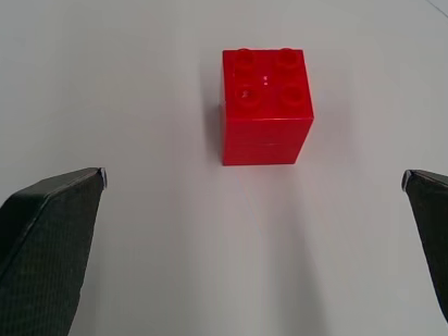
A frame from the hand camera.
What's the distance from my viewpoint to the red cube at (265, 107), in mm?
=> ~145 mm
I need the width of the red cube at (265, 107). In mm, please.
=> ~30 mm
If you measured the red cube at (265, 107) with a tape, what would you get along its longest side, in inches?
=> ~1.7 in
